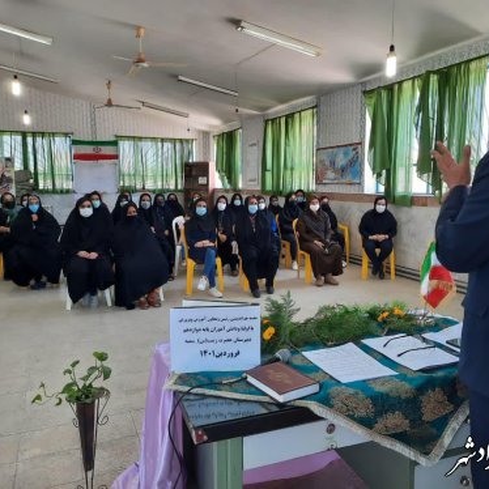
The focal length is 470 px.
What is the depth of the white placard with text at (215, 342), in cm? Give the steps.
Edge pixels: (169, 338), (261, 338)
Real size ~ 26.0 cm
Size in pixels = 261 - 169 = 92 px
Distance = focal length * real size / size in pixels = 470 * 26.0 / 92 = 132.8 cm
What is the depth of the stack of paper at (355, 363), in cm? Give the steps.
Edge pixels: (302, 352), (398, 373)
Real size ~ 28.9 cm
Size in pixels = sqrt((398 - 302)**2 + (373 - 352)**2) = 98 px
Distance = focal length * real size / size in pixels = 470 * 28.9 / 98 = 138.6 cm
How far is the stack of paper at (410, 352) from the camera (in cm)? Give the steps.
Edge pixels: (362, 340), (458, 358)
Real size ~ 30.9 cm
Size in pixels = sqrt((458 - 362)**2 + (358 - 340)**2) = 98 px
Distance = focal length * real size / size in pixels = 470 * 30.9 / 98 = 148.2 cm
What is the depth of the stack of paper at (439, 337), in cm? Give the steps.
Edge pixels: (422, 336), (462, 323)
Real size ~ 14.5 cm
Size in pixels = sqrt((462 - 422)**2 + (336 - 323)**2) = 42 px
Distance = focal length * real size / size in pixels = 470 * 14.5 / 42 = 162.3 cm
